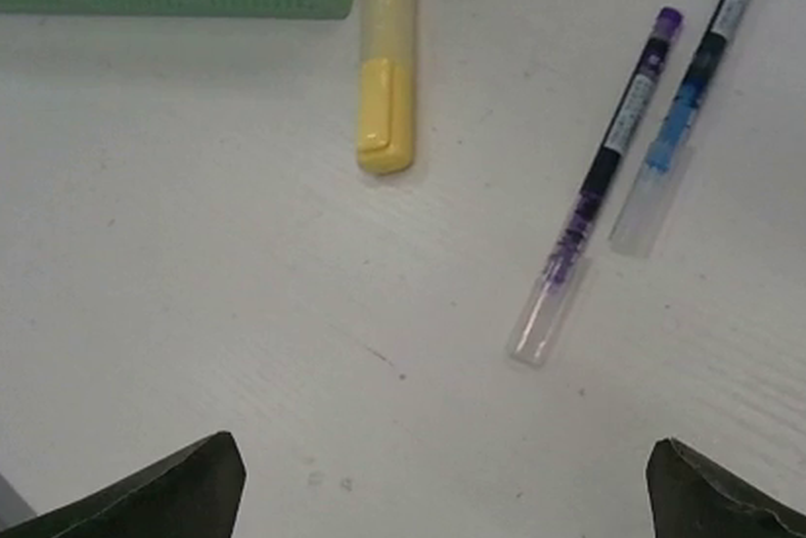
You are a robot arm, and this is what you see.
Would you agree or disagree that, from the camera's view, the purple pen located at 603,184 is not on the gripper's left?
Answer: Agree.
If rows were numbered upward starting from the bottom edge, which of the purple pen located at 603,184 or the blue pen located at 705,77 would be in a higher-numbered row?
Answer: The blue pen.
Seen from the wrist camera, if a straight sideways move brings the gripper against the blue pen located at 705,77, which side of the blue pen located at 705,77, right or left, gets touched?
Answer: Left.
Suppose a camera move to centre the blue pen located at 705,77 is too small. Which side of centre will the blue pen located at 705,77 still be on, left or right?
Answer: Right.
